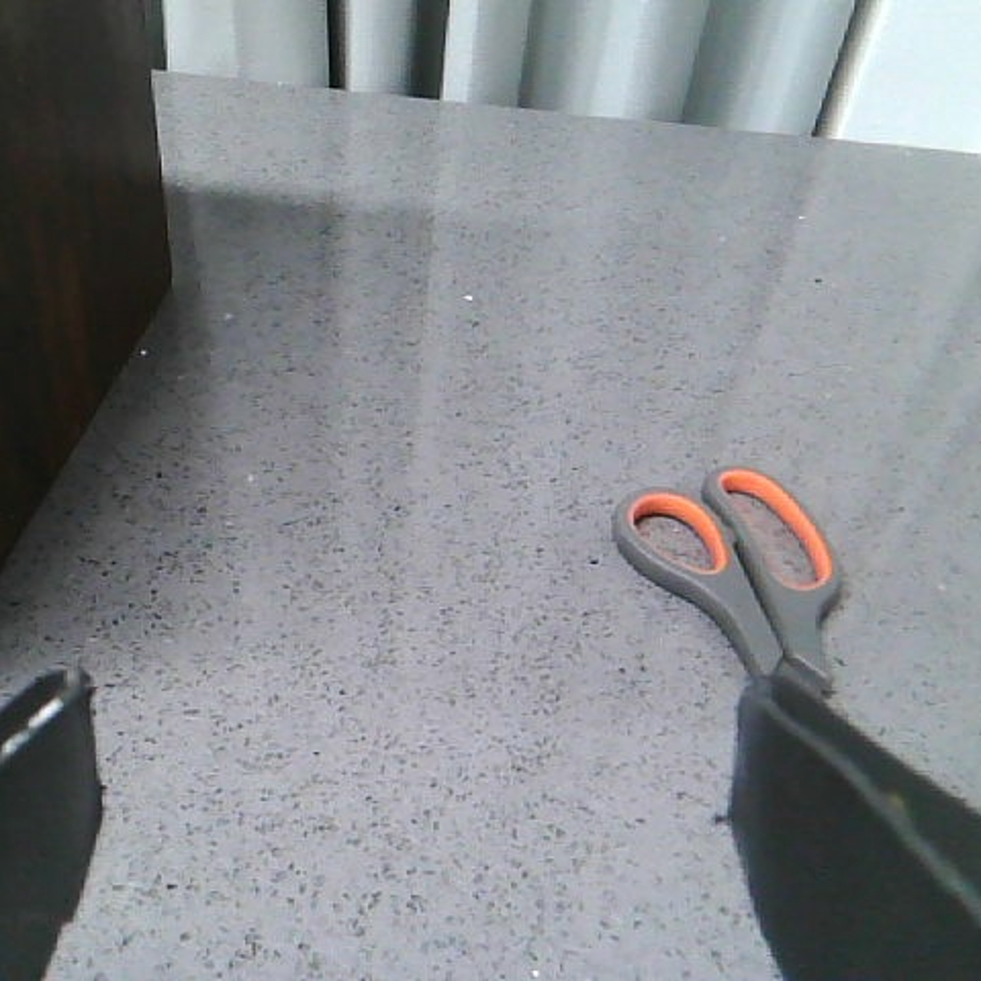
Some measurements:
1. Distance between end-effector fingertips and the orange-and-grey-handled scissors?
25.9 cm.
